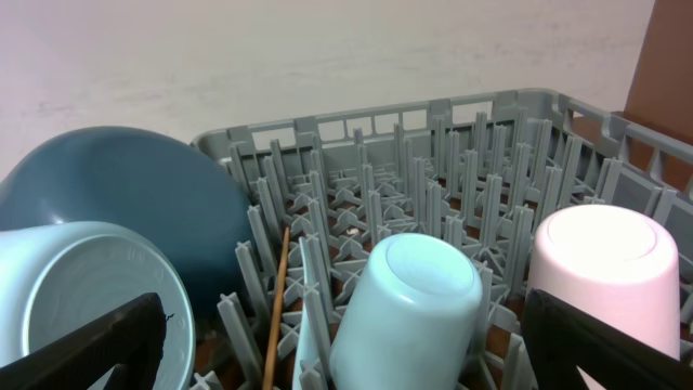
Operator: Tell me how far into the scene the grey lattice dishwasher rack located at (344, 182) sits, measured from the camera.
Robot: The grey lattice dishwasher rack located at (344, 182) sits about 493 millimetres away.
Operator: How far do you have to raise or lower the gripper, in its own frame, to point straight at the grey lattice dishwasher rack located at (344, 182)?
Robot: For the arm to point straight at the grey lattice dishwasher rack located at (344, 182), its up/down shift in the gripper's own frame is 120 millimetres down.
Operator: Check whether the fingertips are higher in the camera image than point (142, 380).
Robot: Yes.
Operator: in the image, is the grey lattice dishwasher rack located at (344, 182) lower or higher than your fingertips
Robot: In the image, the grey lattice dishwasher rack located at (344, 182) appears higher than the fingertips.
